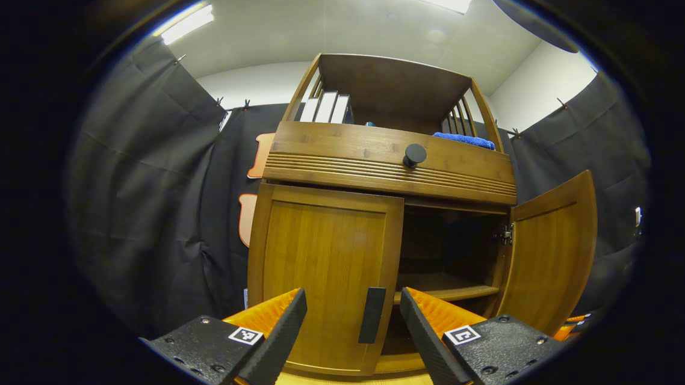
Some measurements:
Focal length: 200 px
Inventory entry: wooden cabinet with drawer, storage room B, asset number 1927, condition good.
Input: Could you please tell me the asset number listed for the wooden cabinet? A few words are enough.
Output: Asset number 1927
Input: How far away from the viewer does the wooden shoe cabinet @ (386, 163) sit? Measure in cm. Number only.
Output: 35.7
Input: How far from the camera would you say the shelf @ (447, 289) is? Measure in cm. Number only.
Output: 36.4
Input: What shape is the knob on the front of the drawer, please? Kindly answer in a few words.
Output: Round
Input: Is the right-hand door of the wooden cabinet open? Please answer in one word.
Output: Yes
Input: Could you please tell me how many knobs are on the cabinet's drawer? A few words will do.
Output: One knob
